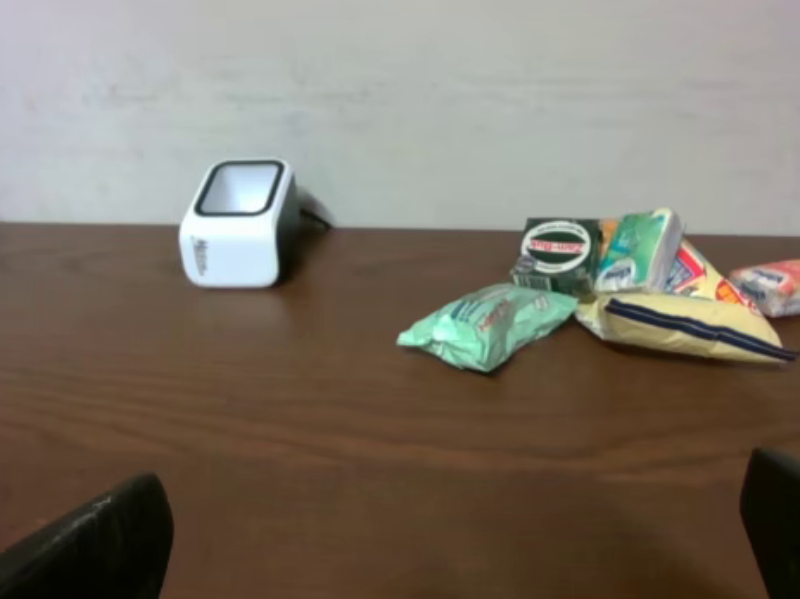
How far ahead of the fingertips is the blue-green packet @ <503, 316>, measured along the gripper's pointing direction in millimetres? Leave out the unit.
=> 296
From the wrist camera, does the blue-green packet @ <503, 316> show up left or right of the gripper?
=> right
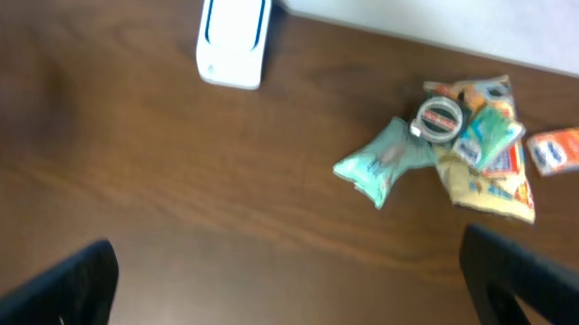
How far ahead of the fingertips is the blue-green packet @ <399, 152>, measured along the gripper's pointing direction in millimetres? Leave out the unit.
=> 323
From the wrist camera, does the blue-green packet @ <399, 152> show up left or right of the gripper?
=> right
